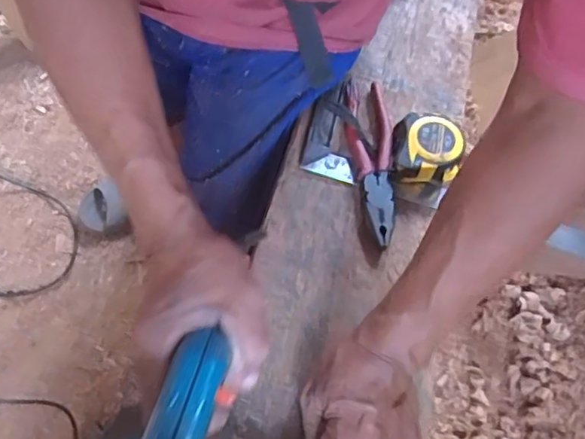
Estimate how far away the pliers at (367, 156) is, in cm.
59.6
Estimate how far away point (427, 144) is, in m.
0.570
